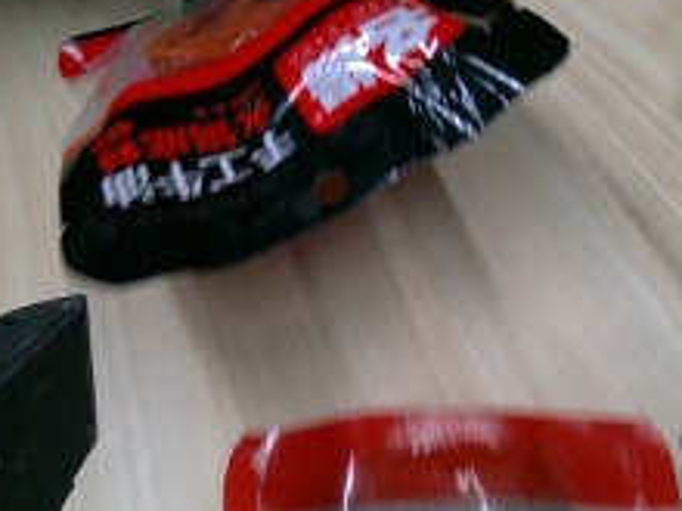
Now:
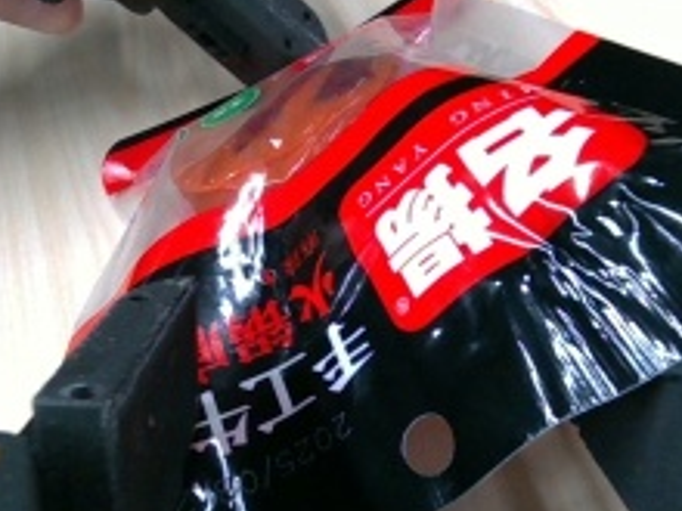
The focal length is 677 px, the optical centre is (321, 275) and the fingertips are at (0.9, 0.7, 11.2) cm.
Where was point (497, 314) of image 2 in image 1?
[381, 117]
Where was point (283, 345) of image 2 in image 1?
[229, 143]
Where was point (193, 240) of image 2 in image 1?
[160, 87]
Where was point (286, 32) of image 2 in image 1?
out of view
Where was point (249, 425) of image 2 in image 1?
[203, 183]
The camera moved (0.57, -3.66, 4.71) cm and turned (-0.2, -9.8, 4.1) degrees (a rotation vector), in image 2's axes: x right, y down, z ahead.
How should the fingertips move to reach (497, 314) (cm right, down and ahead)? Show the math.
In image 1: (381, 117)
Lens distortion: small
Without the rotation = (381, 117) rotated by (0.2, 9.8, -4.1) degrees = (489, 102)
Parallax in y = 102 - 314 = -212 px
Pixels from centre = 102 - 275 = -173 px
Depth = (focal length * move down - pixels from centre * move ahead) / parallax = (677 * (-3.66) - (-173) * 4.71) / (-212) = (-2477.82 - (-814.83)) / (-212) = -1662.99 / (-212) = 7.8 cm
Right of the camera = (x - centre x) * depth / focal length = (497 - 321) * 7.8 / 677 = 2.0 cm
Down from the camera = (y - centre y) * depth / focal length = (314 - 275) * 7.8 / 677 = 0.4 cm
From the fingertips = (right, down, depth) - fingertips = (2.0, 0.4, 7.8) - (0.9, 0.7, 11.2) = (1.1, -0.3, -3.4) cm
Between the fingers? maybe
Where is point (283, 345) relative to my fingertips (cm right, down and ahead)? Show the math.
In image 1: (229, 143)
Lens distortion: small
Without the rotation = (229, 143) rotated by (0.2, 9.8, -4.1) degrees = (336, 145)
Parallax in y = 145 - 345 = -200 px
Pixels from centre = 145 - 275 = -130 px
Depth = (focal length * move down - pixels from centre * move ahead) / parallax = (677 * (-3.66) - (-130) * 4.71) / (-200) = (-2477.82 - (-612.3)) / (-200) = -1865.52 / (-200) = 9.3 cm
Right of the camera = (x - centre x) * depth / focal length = (283 - 321) * 9.3 / 677 = -0.5 cm
Down from the camera = (y - centre y) * depth / focal length = (345 - 275) * 9.3 / 677 = 1.0 cm
From the fingertips = (right, down, depth) - fingertips = (-0.5, 1.0, 9.3) - (0.9, 0.7, 11.2) = (-1.4, 0.3, -1.9) cm
Between the fingers? yes
